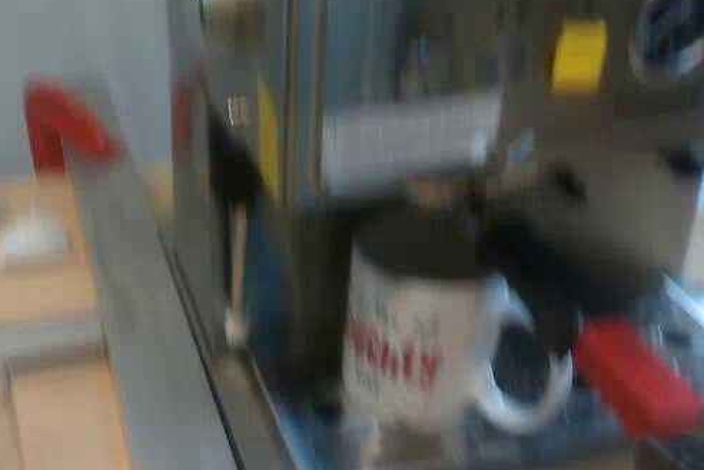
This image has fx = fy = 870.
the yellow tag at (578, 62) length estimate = 28 mm.
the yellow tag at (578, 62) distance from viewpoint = 312 mm.
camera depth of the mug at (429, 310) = 408 mm.
